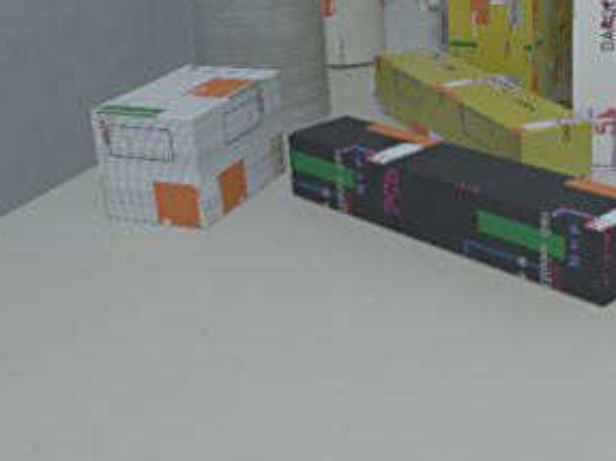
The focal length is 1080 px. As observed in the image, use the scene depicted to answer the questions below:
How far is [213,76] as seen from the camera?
2.016 ft

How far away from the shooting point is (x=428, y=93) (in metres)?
0.65

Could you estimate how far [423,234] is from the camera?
0.52 metres

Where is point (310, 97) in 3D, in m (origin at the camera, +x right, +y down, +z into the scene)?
(0.002, -0.088, 0.710)

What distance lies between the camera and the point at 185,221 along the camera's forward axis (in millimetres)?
568

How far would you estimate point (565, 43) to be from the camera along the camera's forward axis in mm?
755

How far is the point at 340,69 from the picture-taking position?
850 millimetres

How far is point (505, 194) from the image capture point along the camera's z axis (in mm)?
479

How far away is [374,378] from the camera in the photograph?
16.25 inches

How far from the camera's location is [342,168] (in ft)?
1.83
